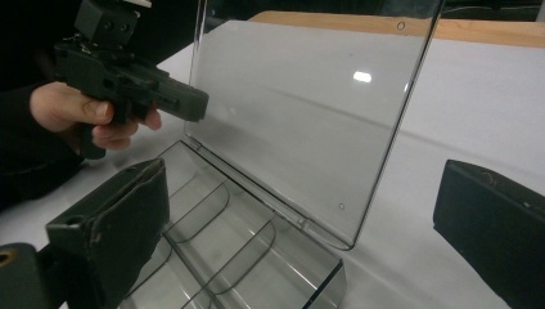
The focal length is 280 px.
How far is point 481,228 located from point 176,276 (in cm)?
19.8

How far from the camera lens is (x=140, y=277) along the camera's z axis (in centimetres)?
21.4

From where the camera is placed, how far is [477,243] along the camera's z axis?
2.81 inches

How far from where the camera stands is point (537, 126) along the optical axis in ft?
0.702

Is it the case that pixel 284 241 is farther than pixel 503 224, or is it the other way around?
pixel 284 241

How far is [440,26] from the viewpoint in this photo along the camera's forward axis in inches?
15.54

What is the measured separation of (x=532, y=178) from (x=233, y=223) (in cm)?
21.5

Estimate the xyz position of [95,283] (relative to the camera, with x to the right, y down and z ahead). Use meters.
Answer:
(-0.036, 0.026, 0.057)

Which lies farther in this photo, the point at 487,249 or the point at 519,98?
the point at 519,98

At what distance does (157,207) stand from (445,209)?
8.3 centimetres

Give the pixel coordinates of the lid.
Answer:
(302, 121)

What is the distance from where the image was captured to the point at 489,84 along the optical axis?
26.0cm

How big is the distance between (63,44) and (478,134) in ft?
1.157

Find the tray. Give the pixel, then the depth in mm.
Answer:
(244, 264), 199 mm

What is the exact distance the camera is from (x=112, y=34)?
24.3 centimetres

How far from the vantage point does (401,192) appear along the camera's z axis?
0.676ft

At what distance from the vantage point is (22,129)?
264 millimetres

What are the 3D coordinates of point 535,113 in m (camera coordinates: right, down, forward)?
(0.211, -0.032, 0.223)

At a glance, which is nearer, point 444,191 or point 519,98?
point 444,191
